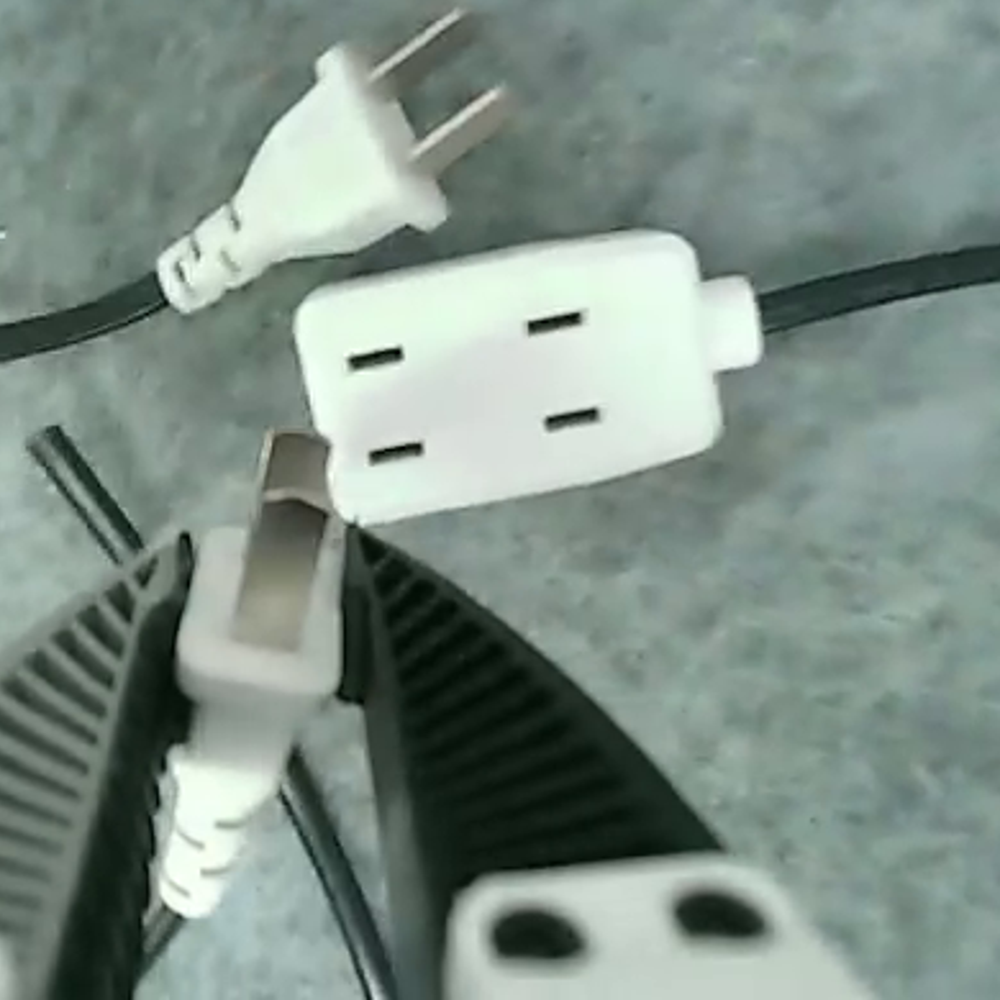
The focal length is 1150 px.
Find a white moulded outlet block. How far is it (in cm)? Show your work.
Location: (511, 373)
Endpoints: (311, 413), (757, 324)
Span in pixels = sqrt((757 - 311)**2 + (413 - 324)**2) = 455 px
True span ~ 5.8 cm
Distance = focal length * true span / span in pixels = 1150 * 5.8 / 455 = 14.7 cm
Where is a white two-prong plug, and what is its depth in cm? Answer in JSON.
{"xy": [255, 619], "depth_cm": 10.9}
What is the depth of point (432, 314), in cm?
14.6
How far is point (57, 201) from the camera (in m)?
0.166
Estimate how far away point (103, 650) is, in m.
0.107
